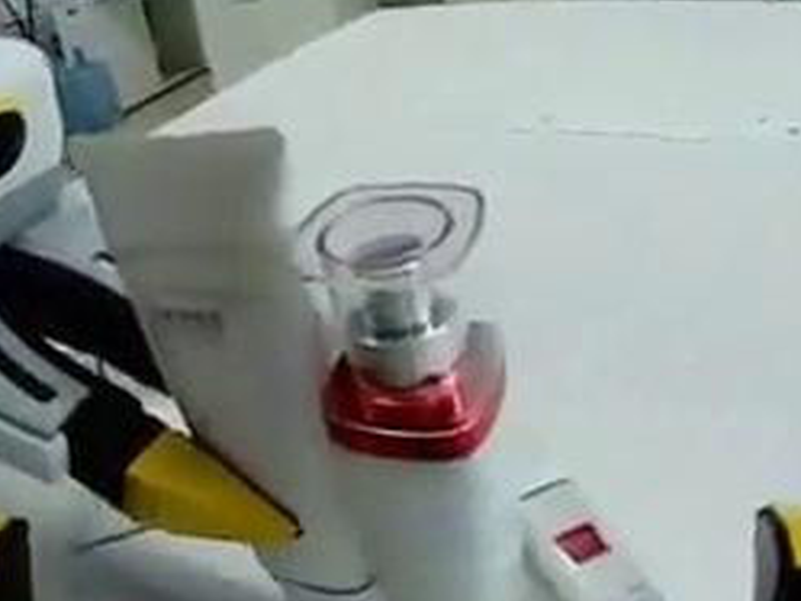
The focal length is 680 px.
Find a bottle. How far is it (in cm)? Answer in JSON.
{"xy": [419, 374], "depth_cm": 13.8}
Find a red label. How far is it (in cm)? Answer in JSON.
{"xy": [583, 541], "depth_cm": 20.1}
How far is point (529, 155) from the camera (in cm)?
54.5
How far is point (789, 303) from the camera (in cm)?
32.6
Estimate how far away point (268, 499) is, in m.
0.173
